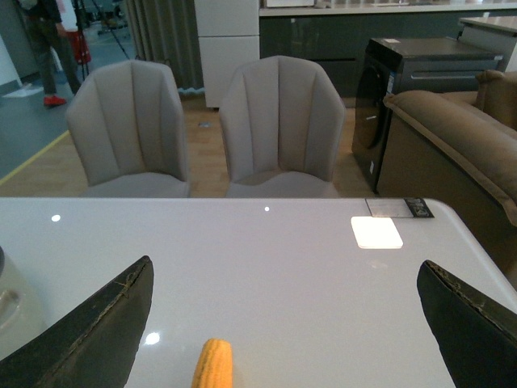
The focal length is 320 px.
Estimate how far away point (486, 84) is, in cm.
144.2
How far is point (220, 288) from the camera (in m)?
0.547
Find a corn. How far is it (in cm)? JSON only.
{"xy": [214, 372], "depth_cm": 35.9}
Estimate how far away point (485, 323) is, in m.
0.073
